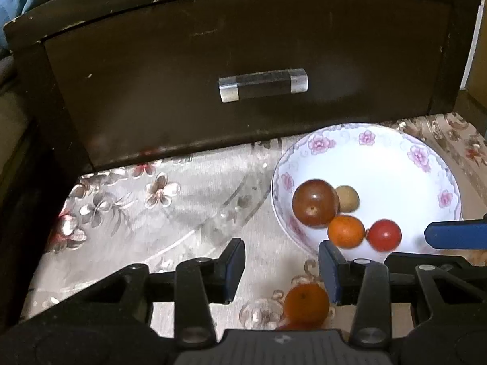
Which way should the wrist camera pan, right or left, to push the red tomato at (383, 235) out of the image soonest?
left
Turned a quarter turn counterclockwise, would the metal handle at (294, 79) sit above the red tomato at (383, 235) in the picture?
no
